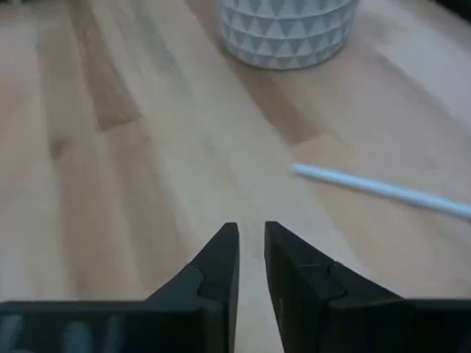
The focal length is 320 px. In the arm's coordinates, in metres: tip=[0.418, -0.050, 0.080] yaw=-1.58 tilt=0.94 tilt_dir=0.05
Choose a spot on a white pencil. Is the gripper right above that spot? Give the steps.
White pencil: at (430, 201)
Going straight down, the gripper lands at: (251, 295)
Offset right in the image ≈ 0.119 m
Offset up in the image ≈ 0.056 m
Image right, in the arm's axes = (cos(yaw), sin(yaw)) = (cos(-1.58), sin(-1.58)) = (-0.009, -1.000)
Image up, in the arm's axes = (-sin(yaw), cos(yaw)) = (1.000, -0.009)
Move = offset right × image right + offset up × image up = 0.119 × (-0.009, -1.000) + 0.056 × (1.000, -0.009) = (0.055, -0.120) m
New position = tip + move = (0.418, -0.050) + (0.055, -0.120) = (0.473, -0.170) m
Length of the move = √(0.055² + (-0.120)²) = 0.132 m
Lined up (within 0.02 m)? 0.132 ≥ 0.02, so no
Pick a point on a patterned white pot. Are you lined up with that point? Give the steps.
Patterned white pot: at (284, 34)
Going straight down, the gripper lands at: (251, 295)
Offset right in the image ≈ 0.036 m
Offset up in the image ≈ 0.192 m
Image right, in the arm's axes = (cos(yaw), sin(yaw)) = (cos(-1.58), sin(-1.58)) = (-0.009, -1.000)
Image up, in the arm's axes = (-sin(yaw), cos(yaw)) = (1.000, -0.009)
Move = offset right × image right + offset up × image up = 0.036 × (-0.009, -1.000) + 0.192 × (1.000, -0.009) = (0.192, -0.038) m
New position = tip + move = (0.418, -0.050) + (0.192, -0.038) = (0.610, -0.088) m
Length of the move = √(0.192² + (-0.038)²) = 0.196 m
Lined up (within 0.02 m)? 0.196 ≥ 0.02, so no
